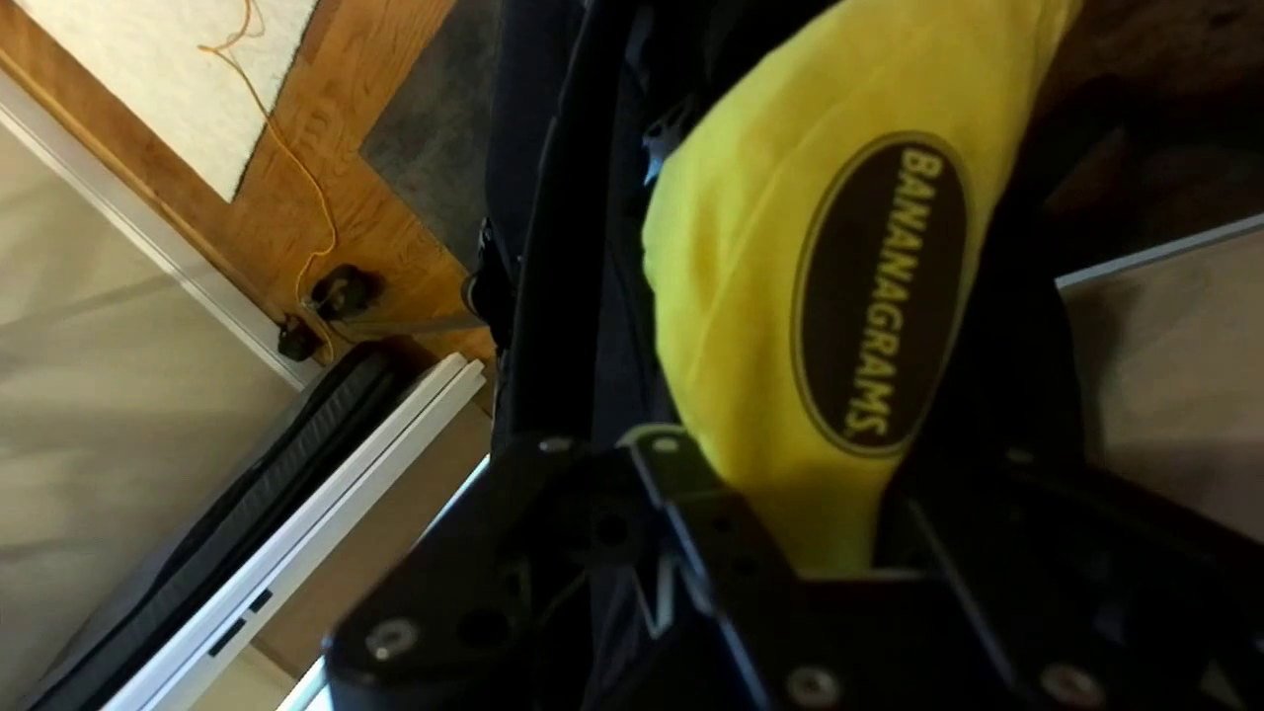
I'm curious how long the dark oval label is. [mm]
=> 49 mm
Give me the depth of the dark oval label. [mm]
=> 110 mm
Width across the dark oval label, please. [mm]
=> 25 mm
